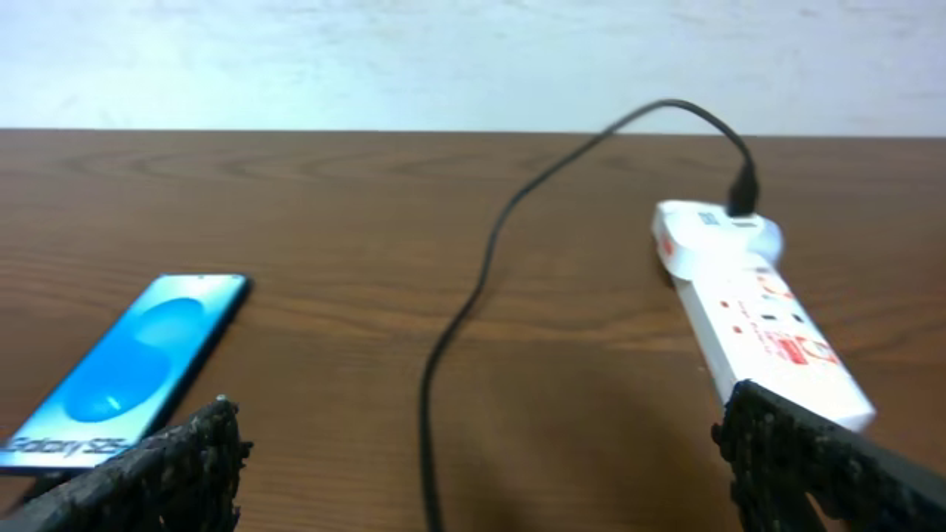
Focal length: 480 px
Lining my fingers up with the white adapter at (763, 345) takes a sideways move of 166 mm right.
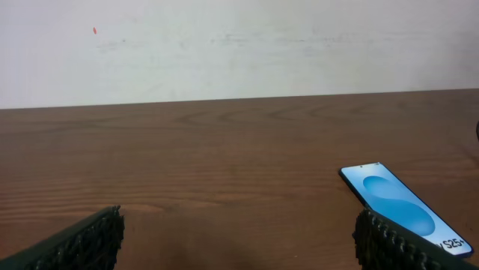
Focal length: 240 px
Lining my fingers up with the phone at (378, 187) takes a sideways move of 191 mm right.
